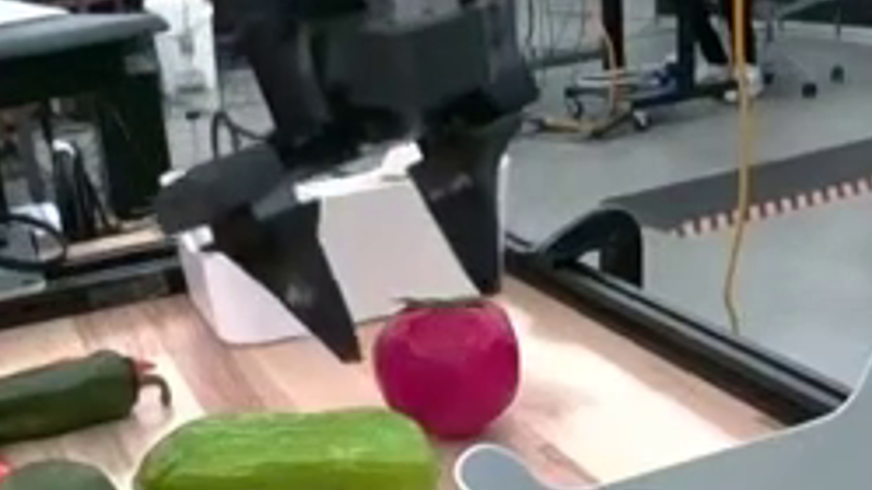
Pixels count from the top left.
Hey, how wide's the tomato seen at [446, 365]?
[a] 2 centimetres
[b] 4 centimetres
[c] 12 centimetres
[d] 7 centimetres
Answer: [d]
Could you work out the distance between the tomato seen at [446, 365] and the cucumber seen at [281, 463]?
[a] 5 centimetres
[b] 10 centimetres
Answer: [b]
